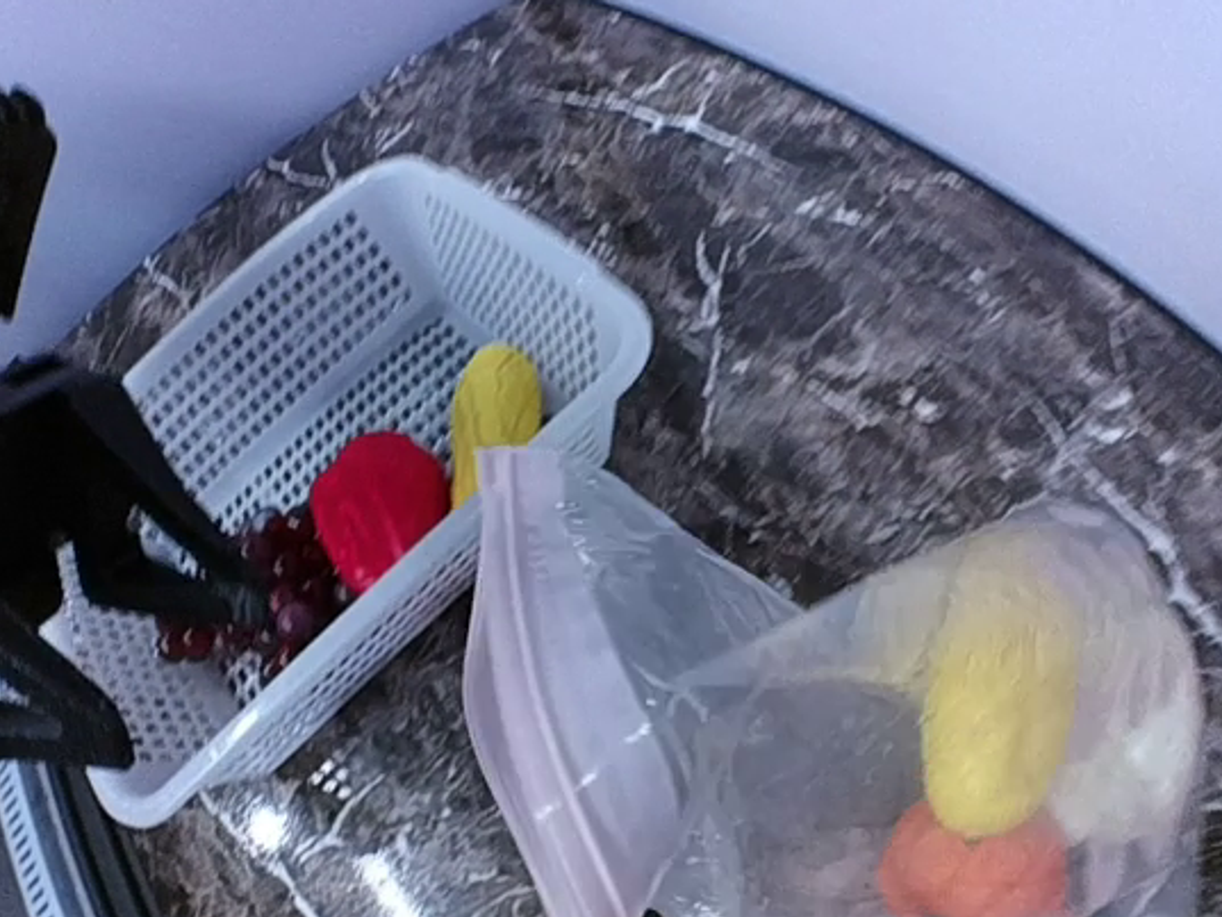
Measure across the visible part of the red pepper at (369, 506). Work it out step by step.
True size ~ 7.2 cm
Edge pixels: (326, 550), (426, 450)
Apparent size = sqrt((426 - 326)**2 + (550 - 450)**2) = 141 px
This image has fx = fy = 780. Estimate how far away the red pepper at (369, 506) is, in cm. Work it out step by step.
Distance = focal length * true size / apparent size = 780 * 7.2 / 141 = 39.8 cm
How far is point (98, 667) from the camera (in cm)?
35.5
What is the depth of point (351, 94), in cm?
69.0
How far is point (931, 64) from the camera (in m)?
0.441
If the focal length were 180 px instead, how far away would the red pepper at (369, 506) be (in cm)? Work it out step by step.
Distance = focal length * true size / apparent size = 180 * 7.2 / 141 = 9.2 cm
